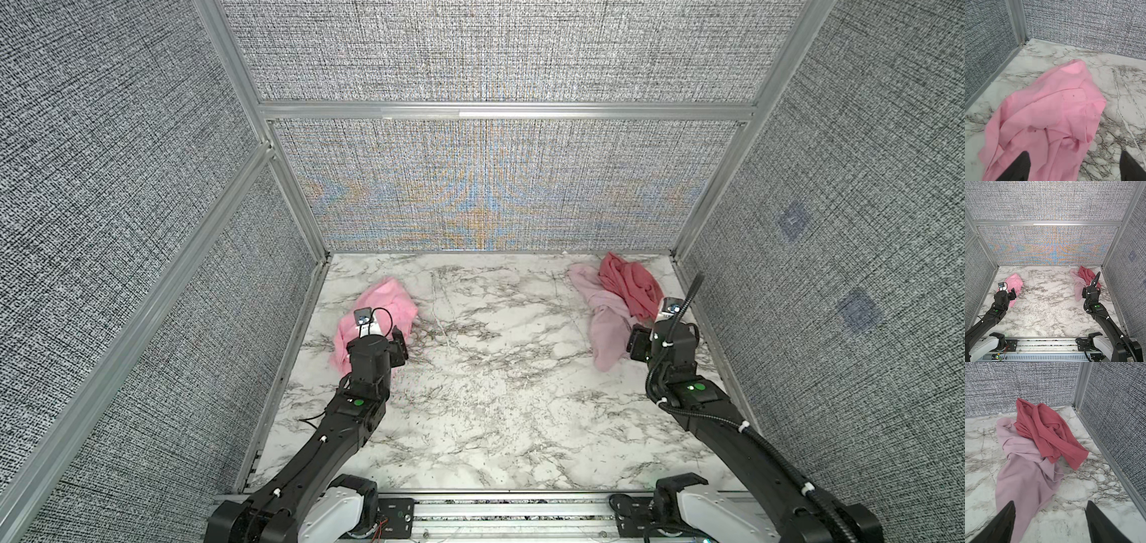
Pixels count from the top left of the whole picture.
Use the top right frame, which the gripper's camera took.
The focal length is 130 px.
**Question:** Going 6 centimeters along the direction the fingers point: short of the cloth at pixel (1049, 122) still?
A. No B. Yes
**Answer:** B

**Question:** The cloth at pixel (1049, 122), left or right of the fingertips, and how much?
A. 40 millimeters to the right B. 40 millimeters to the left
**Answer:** B

